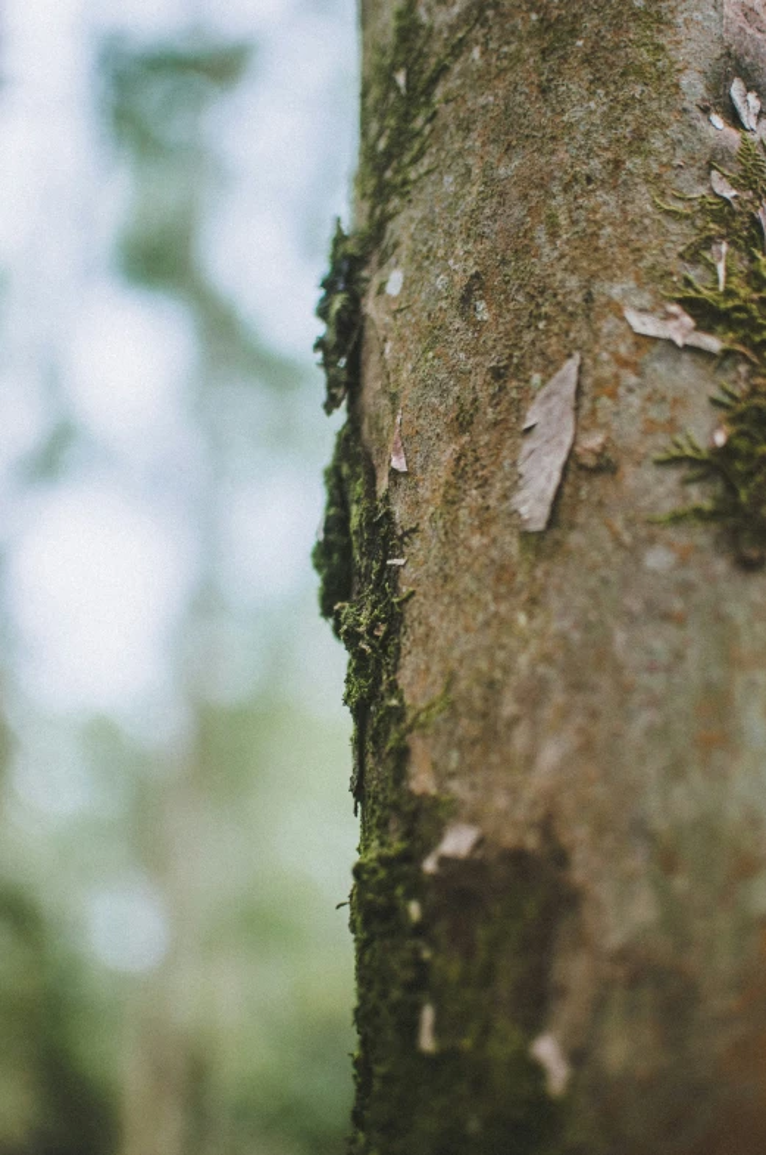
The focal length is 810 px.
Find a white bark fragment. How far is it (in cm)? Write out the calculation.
Pixel: (546, 446)
Edge pixels: (527, 531), (575, 353)
Size in the image = √((575 − 527)² + (531 − 353)²) = 184 px
True size ≈ 4.4 cm
Depth = focal length × true size ÷ size in the image = 810 × 4.4 ÷ 184 = 19.4 cm
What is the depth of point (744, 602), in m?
0.17
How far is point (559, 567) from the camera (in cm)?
18.4
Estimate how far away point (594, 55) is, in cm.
22.5
